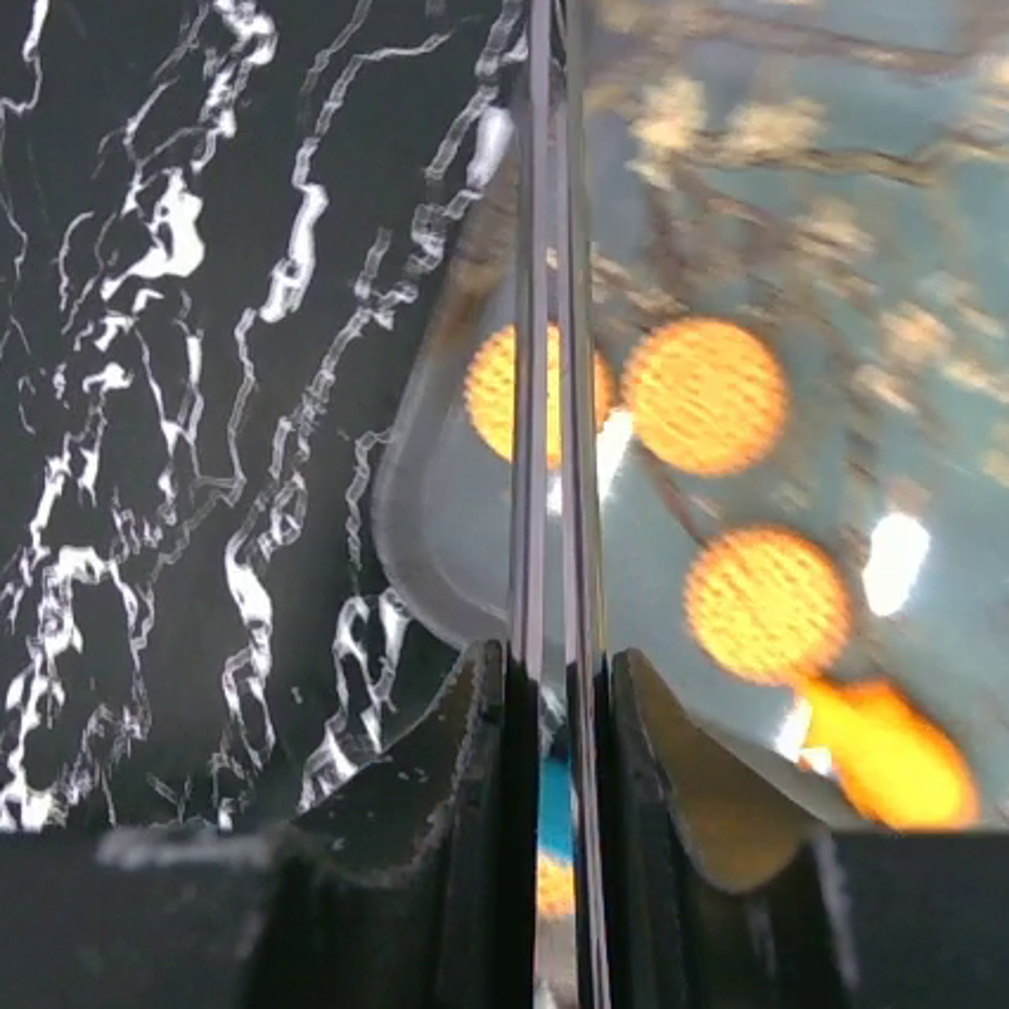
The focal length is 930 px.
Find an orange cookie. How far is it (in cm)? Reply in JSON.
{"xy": [704, 387], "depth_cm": 28.8}
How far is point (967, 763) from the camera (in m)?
0.29
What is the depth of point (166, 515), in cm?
36.5
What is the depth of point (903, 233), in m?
0.28
